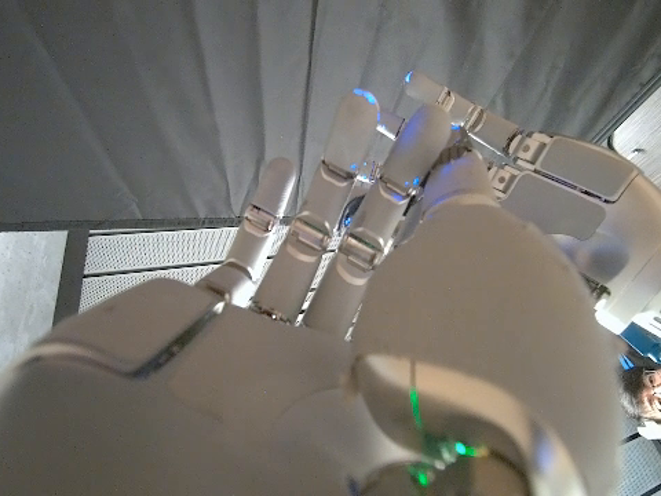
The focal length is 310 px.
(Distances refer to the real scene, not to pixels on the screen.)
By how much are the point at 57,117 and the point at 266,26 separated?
37.0cm

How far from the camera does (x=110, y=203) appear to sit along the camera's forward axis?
0.69 m

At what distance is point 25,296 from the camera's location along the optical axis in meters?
1.07

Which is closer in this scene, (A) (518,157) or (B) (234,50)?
(A) (518,157)

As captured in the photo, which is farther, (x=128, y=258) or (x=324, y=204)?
(x=128, y=258)

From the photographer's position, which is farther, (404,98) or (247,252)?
(404,98)

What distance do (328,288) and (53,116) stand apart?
637 millimetres

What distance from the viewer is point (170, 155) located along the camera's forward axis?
2.019ft

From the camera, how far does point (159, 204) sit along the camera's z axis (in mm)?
715

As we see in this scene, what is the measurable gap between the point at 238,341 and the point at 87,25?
0.56 meters

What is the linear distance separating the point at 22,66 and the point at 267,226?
1.854 ft

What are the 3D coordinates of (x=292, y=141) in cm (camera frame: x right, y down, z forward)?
(-7.7, -20.2, 63.9)

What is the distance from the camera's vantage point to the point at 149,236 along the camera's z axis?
4.833 ft

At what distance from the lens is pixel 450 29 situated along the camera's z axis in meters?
0.52

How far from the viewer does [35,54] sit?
0.45 metres

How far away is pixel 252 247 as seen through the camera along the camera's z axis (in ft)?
0.43

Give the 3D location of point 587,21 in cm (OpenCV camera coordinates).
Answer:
(45.9, -37.3, 54.6)

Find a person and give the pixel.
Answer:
[657,393]
